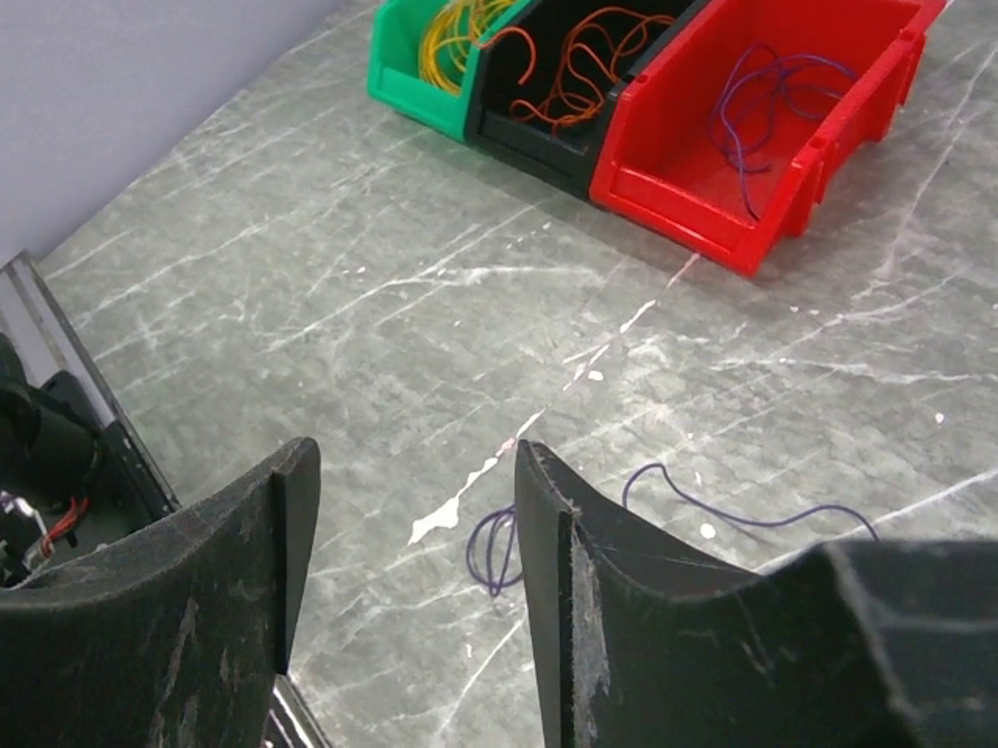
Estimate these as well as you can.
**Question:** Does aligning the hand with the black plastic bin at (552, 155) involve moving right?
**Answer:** Yes

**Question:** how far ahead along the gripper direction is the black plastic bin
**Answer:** 33.0 centimetres

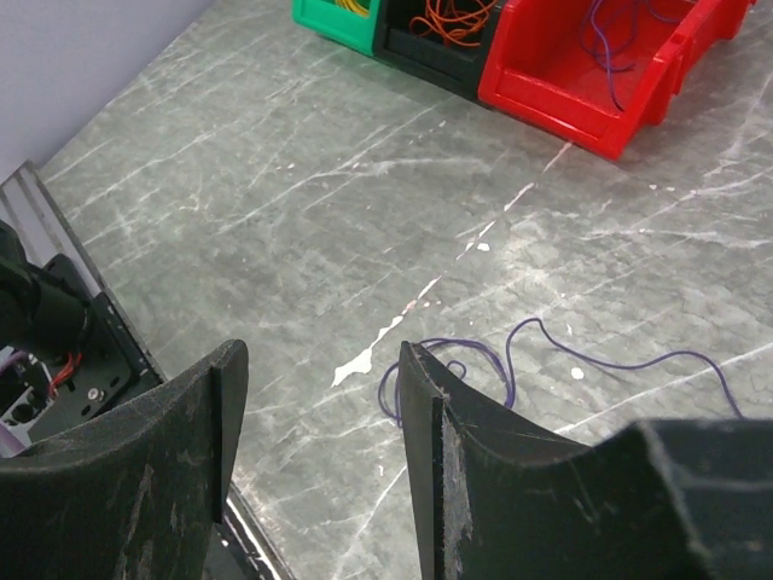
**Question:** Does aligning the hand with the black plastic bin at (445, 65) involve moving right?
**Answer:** Yes

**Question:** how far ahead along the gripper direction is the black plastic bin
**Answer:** 34.5 centimetres

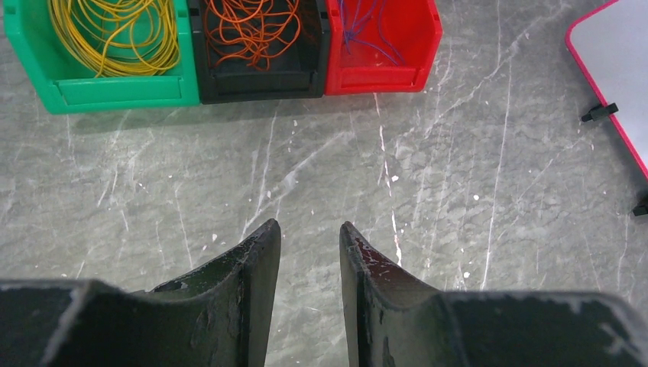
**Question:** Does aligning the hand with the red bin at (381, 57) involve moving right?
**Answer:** Yes

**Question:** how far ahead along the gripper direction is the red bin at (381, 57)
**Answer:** 29.2 centimetres

